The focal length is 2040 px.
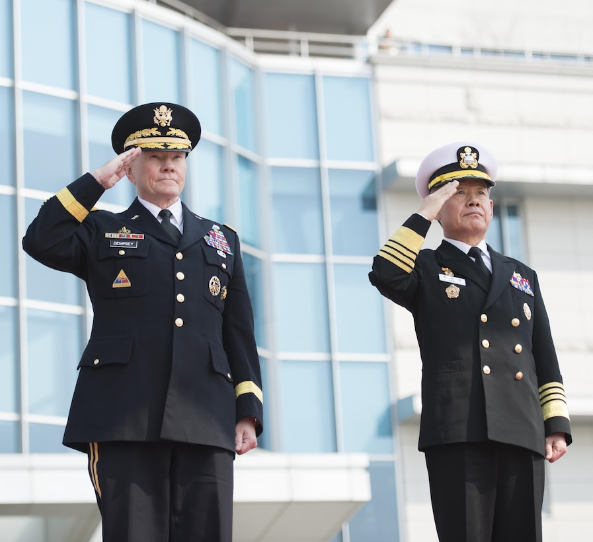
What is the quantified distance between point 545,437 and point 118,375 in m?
1.79

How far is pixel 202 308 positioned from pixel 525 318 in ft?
4.73

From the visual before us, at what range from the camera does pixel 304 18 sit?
1282 inches

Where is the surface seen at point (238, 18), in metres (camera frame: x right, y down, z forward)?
(-0.91, -3.99, 32.33)

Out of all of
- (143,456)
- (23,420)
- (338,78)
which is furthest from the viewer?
(338,78)

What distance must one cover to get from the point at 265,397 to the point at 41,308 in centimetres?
535

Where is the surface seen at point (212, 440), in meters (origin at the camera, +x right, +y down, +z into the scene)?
(-0.28, 0.57, 6.81)

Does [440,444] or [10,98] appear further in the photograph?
[10,98]

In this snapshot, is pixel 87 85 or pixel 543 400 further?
pixel 87 85

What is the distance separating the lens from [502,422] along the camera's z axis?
735cm

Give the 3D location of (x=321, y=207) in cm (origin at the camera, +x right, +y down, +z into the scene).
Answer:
(34, -85, 2765)

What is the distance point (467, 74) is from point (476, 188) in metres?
21.4

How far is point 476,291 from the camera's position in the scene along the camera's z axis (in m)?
7.87

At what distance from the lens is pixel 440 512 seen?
741cm

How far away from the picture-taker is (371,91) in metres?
28.9

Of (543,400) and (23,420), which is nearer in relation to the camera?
(543,400)

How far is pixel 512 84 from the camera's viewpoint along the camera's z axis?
2963cm

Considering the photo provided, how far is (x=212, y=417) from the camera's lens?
272 inches

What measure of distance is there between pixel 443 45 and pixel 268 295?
5533 mm

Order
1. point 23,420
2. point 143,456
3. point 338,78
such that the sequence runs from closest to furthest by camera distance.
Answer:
point 143,456, point 23,420, point 338,78

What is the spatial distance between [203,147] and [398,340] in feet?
13.0

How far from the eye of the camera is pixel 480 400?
7.47 metres

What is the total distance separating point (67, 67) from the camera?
2322 centimetres
